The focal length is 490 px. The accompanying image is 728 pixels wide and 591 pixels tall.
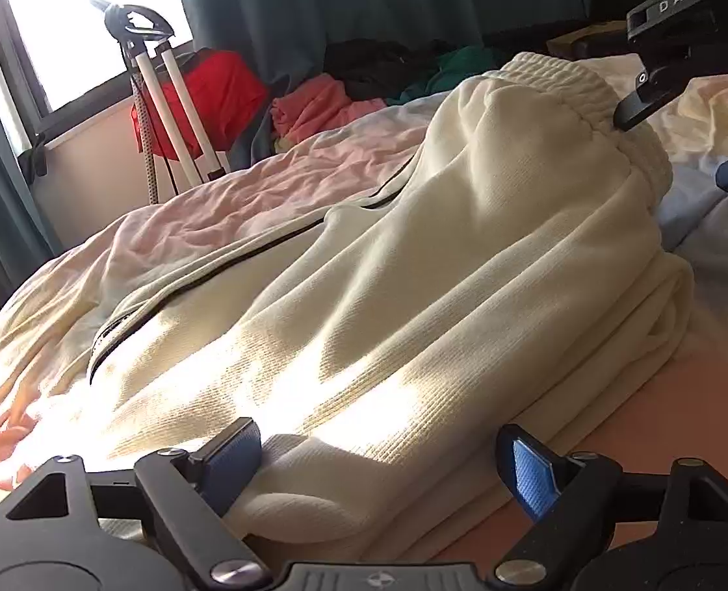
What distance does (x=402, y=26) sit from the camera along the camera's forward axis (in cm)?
148.2

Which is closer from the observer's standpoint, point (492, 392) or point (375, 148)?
point (492, 392)

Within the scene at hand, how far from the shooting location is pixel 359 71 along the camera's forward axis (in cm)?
134.7

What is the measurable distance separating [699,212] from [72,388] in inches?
17.70

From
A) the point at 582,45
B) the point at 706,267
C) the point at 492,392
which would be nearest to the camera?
the point at 492,392

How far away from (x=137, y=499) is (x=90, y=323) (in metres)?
0.350

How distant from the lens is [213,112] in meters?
1.229

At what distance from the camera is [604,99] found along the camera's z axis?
185 mm

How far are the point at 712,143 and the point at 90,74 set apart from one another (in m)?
1.847

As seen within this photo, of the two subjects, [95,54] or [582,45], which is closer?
[582,45]

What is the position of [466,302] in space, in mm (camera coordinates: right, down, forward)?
(32, 2, 153)

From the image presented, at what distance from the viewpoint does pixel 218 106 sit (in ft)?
4.010

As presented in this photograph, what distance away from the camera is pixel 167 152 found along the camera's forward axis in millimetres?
1226

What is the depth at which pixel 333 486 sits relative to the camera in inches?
4.89

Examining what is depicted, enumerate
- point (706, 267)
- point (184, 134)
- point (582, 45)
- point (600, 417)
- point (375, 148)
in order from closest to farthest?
point (600, 417) → point (706, 267) → point (375, 148) → point (582, 45) → point (184, 134)

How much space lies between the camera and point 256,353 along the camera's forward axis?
17.6cm

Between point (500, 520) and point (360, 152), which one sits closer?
point (500, 520)

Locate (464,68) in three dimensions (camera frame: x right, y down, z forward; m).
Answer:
(0.254, -0.586, 1.139)

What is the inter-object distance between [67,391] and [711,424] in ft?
1.276

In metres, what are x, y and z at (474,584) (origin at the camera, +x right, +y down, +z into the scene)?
(0.015, 0.039, 0.057)

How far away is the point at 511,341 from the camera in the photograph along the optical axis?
13.7 centimetres

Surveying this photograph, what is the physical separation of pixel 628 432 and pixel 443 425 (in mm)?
95

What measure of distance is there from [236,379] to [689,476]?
0.480 ft
